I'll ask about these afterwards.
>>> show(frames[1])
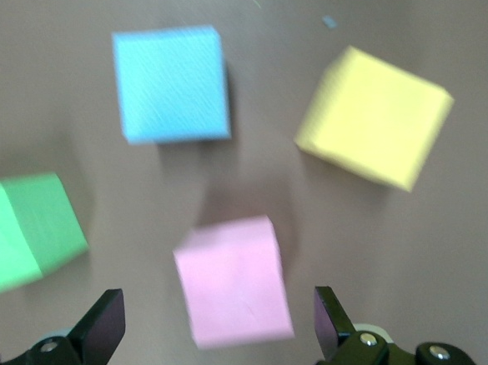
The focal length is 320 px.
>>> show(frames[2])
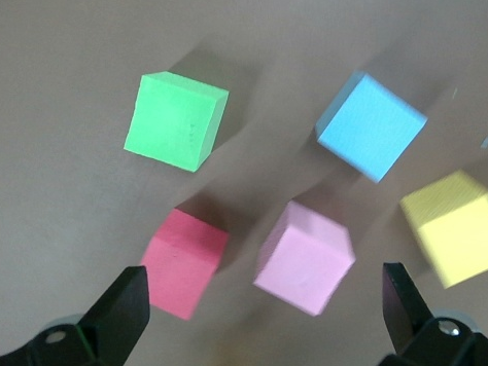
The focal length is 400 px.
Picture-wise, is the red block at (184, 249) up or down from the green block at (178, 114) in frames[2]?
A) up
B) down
B
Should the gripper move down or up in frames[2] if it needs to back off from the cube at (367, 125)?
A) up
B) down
B
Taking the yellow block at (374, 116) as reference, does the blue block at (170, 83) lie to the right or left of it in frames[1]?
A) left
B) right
A
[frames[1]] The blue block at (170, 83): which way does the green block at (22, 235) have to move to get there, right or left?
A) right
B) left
A
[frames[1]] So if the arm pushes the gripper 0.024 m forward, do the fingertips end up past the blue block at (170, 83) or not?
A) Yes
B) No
B
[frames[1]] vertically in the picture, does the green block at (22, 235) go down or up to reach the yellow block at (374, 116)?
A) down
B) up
B
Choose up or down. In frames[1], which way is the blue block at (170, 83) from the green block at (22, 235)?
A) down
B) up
B
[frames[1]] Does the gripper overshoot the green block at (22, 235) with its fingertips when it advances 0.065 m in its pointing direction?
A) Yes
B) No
A
